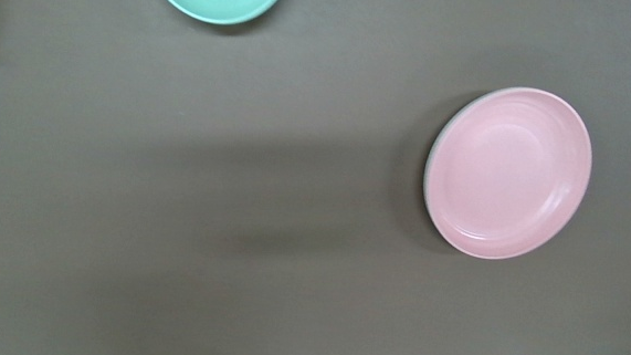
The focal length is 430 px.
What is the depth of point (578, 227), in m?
0.55
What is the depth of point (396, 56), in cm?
46.0
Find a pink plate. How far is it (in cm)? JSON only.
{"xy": [509, 163], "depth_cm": 50.5}
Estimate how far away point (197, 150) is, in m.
0.48
